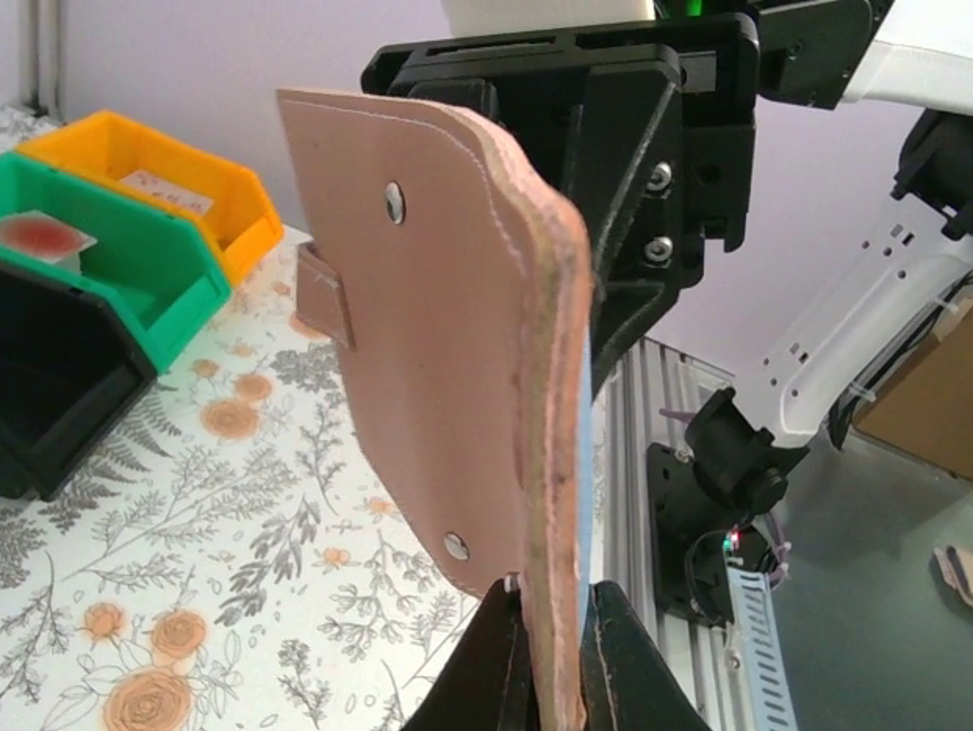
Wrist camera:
By how much should the gripper move forward to bring its tips level with the black bin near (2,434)? No need to be exact.
Answer:
roughly 24 centimeters
How far across, left or right, is the black bin from the jaws? No need to be exact.
Answer:
left by 30 centimeters
